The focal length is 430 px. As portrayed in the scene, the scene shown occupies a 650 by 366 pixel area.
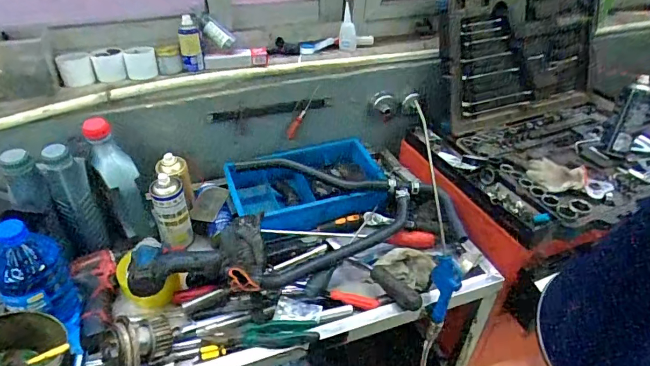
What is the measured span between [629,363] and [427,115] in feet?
2.608

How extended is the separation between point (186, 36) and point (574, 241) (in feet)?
2.949

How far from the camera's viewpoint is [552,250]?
912 mm

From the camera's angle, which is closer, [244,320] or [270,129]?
[244,320]

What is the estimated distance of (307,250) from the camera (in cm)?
90.2

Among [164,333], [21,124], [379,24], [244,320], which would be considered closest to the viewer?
[164,333]

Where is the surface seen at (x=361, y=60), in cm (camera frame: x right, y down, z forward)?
(9.1, -30.8, 108.2)

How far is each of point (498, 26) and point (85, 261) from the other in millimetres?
1162

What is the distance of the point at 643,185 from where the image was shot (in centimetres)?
101.9

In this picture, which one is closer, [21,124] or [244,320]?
[244,320]

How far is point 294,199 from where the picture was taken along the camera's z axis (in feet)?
3.355

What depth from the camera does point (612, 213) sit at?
3.013 ft

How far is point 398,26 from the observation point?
1085mm

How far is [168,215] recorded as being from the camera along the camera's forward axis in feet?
2.760

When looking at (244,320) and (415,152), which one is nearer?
(244,320)

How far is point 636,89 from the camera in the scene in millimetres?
1099

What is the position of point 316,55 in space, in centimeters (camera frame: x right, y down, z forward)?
(-2.1, -30.4, 101.5)

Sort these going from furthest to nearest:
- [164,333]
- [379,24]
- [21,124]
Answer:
[379,24], [21,124], [164,333]

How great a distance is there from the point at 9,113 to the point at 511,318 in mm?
1169

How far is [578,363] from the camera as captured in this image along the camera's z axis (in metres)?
0.474

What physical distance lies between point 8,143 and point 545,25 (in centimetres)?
141.7

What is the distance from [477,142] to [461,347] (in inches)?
20.18

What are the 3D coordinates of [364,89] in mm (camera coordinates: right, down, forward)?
(98, -236, 1078)
